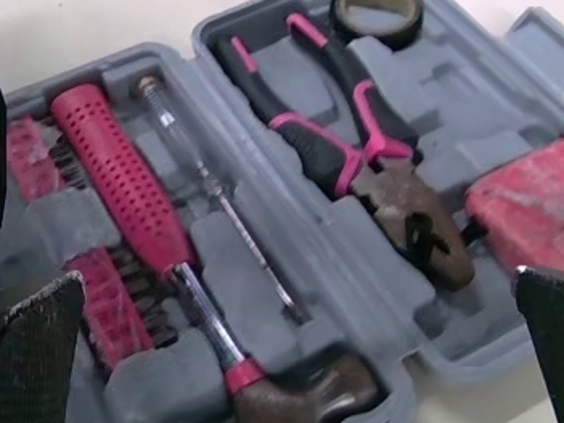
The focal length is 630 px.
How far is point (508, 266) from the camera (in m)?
0.230
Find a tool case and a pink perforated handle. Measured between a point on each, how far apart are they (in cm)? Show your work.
Tool case: at (478, 94), depth: about 27.4 cm
Pink perforated handle: at (138, 205), depth: about 24.3 cm
Difference across the image: about 15.2 cm
Depth difference = 27.4 - 24.3 = 3.1 cm
Distance = sqrt(difference across the image^2 + depth difference^2) = sqrt(15.2^2 + 3.1^2) = 15.5 cm
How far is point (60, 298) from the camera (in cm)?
9.4
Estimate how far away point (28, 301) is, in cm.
8.3
